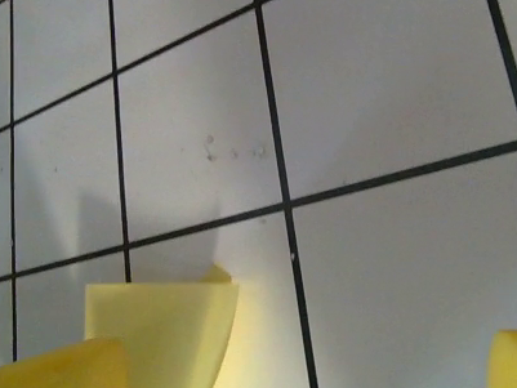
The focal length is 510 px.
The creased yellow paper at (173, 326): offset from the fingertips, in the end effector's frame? left by 5.8 centimeters, then down by 9.7 centimeters, then forward by 11.2 centimeters
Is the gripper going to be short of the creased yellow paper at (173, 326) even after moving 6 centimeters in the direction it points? yes
